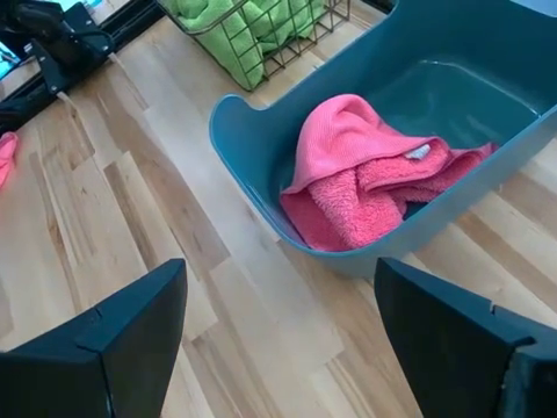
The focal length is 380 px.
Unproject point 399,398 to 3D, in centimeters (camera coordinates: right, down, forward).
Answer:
(9.1, 14.3, 29.0)

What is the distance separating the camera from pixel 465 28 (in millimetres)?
368

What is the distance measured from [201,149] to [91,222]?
0.171 m

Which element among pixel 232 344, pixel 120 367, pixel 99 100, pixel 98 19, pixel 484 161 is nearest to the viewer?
pixel 120 367

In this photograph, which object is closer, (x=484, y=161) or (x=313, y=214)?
(x=484, y=161)

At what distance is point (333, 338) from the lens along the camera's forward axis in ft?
1.060

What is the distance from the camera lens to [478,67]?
38.4cm

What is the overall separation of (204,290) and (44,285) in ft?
0.739

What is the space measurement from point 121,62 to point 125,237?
33.3cm

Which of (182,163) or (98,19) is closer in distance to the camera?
(182,163)

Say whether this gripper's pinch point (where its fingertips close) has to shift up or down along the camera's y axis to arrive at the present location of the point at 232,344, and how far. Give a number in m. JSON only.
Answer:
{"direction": "down", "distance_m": 0.106}

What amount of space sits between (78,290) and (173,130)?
0.233 meters

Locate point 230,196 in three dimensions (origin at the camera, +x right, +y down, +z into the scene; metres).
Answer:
(-0.055, -0.014, 0.420)

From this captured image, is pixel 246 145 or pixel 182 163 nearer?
pixel 246 145

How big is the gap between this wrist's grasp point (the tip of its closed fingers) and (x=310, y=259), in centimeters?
25.4

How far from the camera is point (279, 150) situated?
393 mm

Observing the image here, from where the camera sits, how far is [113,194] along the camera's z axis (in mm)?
477

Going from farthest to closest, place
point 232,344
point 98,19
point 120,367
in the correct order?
point 98,19 > point 232,344 > point 120,367

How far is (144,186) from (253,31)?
0.758ft

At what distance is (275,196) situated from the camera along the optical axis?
15.26 inches

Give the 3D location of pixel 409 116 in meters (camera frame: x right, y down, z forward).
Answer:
(0.131, -0.094, 0.393)

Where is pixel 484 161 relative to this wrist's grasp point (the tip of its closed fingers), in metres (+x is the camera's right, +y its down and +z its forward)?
(0.118, -0.046, 0.121)

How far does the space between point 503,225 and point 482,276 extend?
0.048 metres

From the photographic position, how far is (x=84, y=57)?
0.600 meters

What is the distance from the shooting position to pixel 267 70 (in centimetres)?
48.9

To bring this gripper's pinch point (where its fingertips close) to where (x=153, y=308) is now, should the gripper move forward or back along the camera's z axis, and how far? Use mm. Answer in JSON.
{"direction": "back", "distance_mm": 33}

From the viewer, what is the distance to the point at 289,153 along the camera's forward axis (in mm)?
401
